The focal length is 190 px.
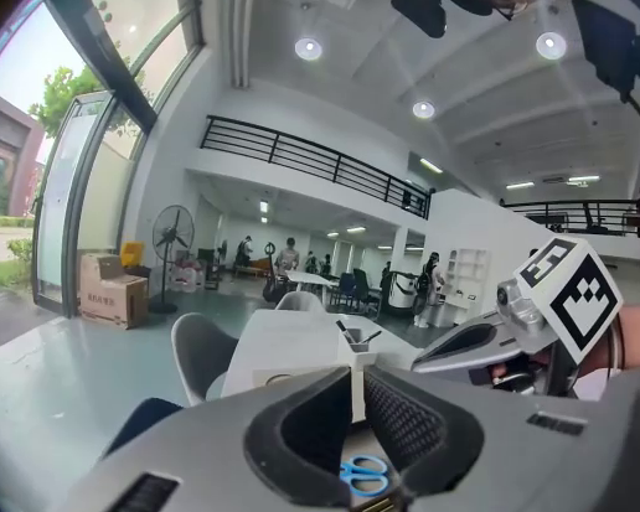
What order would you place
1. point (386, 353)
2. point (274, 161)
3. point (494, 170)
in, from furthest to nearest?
point (494, 170) > point (274, 161) > point (386, 353)

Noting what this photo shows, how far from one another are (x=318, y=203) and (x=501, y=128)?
5726 mm

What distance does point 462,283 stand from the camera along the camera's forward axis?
10.945ft

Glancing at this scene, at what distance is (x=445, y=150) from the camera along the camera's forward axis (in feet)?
15.98

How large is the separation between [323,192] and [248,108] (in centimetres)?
262.5

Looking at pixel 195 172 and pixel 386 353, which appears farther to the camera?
pixel 195 172

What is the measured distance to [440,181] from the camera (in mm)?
6169

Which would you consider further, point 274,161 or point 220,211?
point 220,211

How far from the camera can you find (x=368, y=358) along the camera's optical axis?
1.603ft

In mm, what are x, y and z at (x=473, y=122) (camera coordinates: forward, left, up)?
(3704, -4236, 4087)

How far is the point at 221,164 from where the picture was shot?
338.8cm

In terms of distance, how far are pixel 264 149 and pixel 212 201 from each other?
295.0cm

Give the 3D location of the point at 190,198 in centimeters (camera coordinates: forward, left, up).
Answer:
(389.4, 297.3, 131.3)

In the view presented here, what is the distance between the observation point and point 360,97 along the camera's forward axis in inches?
161.86

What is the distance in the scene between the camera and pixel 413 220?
4628 mm

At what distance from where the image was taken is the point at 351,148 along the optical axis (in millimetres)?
4234

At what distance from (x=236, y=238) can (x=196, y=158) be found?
11.400ft

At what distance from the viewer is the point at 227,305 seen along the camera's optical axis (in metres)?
3.20

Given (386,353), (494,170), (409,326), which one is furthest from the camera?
(494,170)

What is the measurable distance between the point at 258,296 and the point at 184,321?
12.972ft

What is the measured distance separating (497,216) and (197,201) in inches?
272.18

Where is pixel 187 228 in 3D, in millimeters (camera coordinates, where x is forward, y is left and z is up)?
(2511, 1927, 413)

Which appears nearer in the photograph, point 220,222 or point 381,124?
point 381,124
